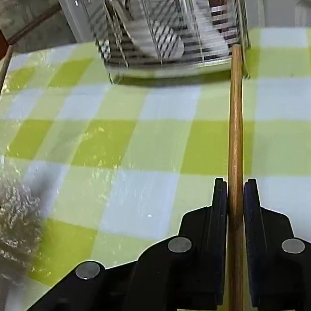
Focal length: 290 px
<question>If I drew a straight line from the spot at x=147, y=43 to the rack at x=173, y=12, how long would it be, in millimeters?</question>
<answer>44 mm</answer>
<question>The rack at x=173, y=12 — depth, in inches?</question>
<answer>9.3 in</answer>
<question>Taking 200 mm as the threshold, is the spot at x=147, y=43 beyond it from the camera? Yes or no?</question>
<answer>yes</answer>
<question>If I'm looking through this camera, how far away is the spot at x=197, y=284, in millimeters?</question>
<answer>73 mm</answer>
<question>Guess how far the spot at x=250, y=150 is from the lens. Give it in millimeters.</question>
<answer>226 mm</answer>
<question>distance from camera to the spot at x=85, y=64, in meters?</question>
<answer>0.391 m</answer>
